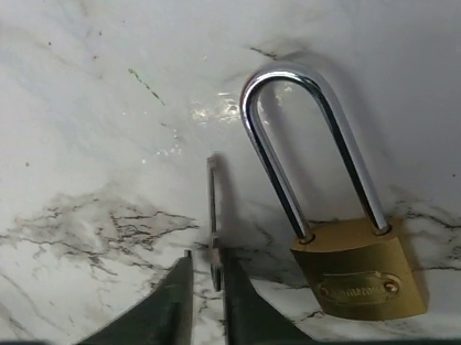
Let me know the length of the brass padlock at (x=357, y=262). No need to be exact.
~3 inches
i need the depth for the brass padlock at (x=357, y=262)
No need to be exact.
~4 inches
